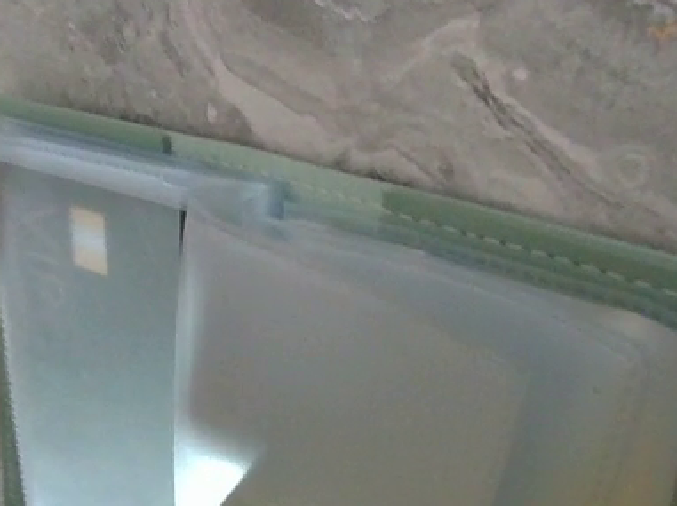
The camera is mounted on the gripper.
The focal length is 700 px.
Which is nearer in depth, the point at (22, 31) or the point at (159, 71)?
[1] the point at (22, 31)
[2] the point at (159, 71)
[2] the point at (159, 71)
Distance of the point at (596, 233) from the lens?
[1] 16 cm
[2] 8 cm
[2] 8 cm
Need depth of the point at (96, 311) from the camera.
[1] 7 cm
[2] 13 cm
[2] 13 cm
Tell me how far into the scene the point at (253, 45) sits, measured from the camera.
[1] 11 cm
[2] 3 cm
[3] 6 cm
[1] 11 cm
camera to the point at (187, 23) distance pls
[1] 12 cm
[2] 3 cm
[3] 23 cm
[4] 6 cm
[1] 12 cm
